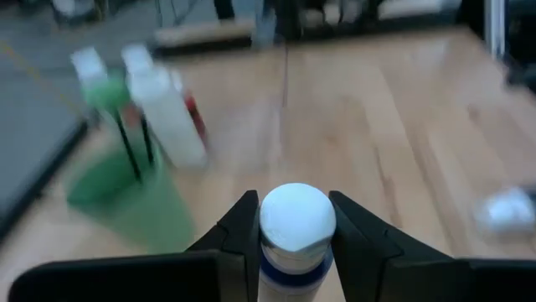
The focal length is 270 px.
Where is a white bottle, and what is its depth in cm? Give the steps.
Location: (155, 85)
Endpoints: (144, 113), (183, 99)
Apparent size = sqrt((183 - 144)**2 + (113 - 99)**2) = 41 px
Actual size ~ 4.7 cm
Distance = focal length * actual size / apparent size = 270 * 4.7 / 41 = 31.0 cm
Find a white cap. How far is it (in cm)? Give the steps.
Location: (136, 57)
Endpoints: (124, 61), (149, 53)
Apparent size = sqrt((149 - 124)**2 + (61 - 53)**2) = 26 px
Actual size ~ 2.7 cm
Distance = focal length * actual size / apparent size = 270 * 2.7 / 26 = 28.0 cm
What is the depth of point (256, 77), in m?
0.53
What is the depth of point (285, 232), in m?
0.08
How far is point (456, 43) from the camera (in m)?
0.50
